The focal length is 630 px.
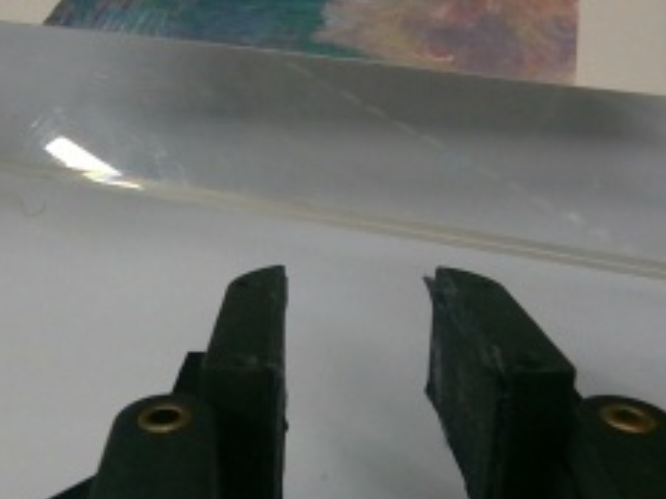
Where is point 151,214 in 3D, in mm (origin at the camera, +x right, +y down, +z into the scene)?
(-57, -11, 196)

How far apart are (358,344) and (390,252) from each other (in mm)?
29

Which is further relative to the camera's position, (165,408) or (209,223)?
(209,223)

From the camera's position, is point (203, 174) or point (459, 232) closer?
point (459, 232)

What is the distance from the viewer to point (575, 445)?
0.070 meters

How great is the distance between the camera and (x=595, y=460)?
64 millimetres

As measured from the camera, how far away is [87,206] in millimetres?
205

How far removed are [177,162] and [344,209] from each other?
0.059 meters

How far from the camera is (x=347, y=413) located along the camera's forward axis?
0.462 ft

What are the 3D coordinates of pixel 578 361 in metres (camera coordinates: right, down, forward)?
(0.054, 0.025, 0.139)

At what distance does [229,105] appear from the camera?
0.687ft

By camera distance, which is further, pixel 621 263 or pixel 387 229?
pixel 387 229

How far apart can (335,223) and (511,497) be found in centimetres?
10.6

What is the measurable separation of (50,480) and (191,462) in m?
0.104

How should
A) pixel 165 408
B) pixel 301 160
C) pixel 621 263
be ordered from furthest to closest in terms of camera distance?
pixel 301 160
pixel 621 263
pixel 165 408

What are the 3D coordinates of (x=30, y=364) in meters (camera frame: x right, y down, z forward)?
(-0.084, 0.032, 0.167)

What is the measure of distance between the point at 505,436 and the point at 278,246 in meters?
0.112

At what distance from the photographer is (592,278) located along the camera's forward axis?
14.7 cm

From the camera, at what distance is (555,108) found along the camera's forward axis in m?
0.183

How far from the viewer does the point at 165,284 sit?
17.6 centimetres

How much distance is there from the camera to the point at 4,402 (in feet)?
0.528

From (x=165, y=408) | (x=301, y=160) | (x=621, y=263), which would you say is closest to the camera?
(x=165, y=408)

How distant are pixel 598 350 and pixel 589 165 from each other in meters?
0.053
